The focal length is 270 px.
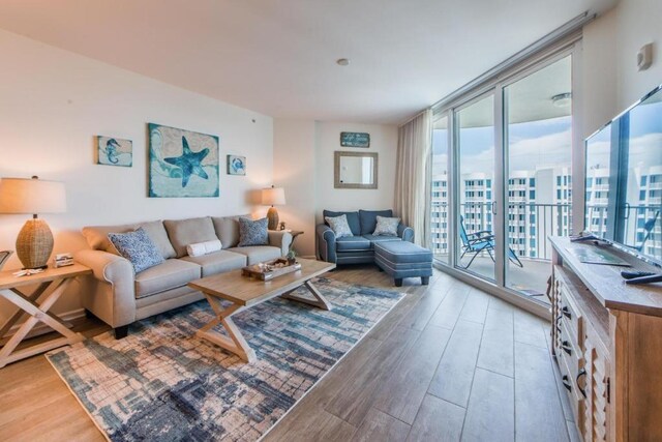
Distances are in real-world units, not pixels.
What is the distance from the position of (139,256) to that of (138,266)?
11 centimetres

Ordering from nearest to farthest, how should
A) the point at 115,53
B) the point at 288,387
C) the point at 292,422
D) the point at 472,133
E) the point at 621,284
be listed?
the point at 621,284 → the point at 292,422 → the point at 288,387 → the point at 115,53 → the point at 472,133

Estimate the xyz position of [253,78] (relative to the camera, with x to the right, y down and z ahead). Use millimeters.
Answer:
(-880, -1631, 3133)

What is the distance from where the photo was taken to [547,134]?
127 inches

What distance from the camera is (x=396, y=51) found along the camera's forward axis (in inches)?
101

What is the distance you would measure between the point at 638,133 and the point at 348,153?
4154 mm

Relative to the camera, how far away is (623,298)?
0.86 m

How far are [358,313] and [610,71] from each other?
9.12 feet

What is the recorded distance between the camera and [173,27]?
2184 mm

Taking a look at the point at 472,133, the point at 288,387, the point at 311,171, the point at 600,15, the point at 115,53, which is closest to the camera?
the point at 288,387

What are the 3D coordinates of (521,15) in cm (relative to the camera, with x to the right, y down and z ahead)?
(144, -155, 207)

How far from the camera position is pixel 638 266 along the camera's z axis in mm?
1303

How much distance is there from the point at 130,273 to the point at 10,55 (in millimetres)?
2052

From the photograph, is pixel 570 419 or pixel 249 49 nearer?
pixel 570 419

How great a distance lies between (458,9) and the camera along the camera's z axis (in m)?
2.00

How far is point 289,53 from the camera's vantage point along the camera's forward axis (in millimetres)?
2586

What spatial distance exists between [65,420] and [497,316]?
3162 mm

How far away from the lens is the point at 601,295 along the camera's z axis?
0.89m

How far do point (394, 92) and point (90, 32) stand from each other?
311 cm

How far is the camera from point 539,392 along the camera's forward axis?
1.58 m

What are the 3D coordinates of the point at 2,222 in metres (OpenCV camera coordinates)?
(-2.66, 0.01, 2.22)

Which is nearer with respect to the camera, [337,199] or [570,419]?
[570,419]

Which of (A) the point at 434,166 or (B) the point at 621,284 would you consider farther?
(A) the point at 434,166
